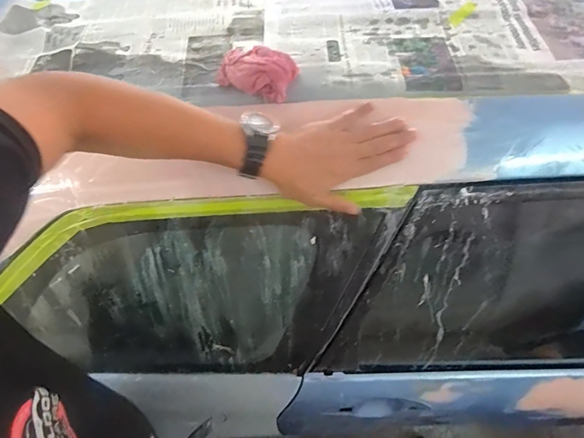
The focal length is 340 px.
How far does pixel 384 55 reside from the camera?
520 millimetres

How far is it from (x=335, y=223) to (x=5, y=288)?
1.762 ft

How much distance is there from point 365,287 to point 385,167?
21.4 centimetres

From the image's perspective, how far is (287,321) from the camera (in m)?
0.60

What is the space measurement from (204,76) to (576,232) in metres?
1.49

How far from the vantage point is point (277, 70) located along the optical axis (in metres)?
0.43

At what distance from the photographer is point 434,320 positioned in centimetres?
64.6

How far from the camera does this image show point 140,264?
0.51 metres

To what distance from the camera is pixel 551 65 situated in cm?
51.1

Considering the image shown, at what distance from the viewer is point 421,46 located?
21.05 inches

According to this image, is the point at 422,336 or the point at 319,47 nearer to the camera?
the point at 319,47

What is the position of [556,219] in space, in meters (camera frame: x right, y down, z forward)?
(0.994, 0.003, 1.389)

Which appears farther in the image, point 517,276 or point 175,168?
point 517,276

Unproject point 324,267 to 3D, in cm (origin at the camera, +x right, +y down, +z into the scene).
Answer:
(4.8, 7.5, 53.8)

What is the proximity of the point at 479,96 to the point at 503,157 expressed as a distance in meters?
0.09

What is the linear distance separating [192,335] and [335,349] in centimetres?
28.5

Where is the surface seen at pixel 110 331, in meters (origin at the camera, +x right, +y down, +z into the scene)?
(-0.332, 0.205, 0.592)

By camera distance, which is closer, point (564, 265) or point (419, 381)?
point (419, 381)

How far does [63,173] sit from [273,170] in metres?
0.29

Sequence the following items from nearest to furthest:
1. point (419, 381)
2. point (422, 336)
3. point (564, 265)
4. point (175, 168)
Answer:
1. point (175, 168)
2. point (422, 336)
3. point (419, 381)
4. point (564, 265)

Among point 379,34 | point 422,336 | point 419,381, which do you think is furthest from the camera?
point 419,381

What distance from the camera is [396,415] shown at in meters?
0.87

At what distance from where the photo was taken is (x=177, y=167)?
0.44 m
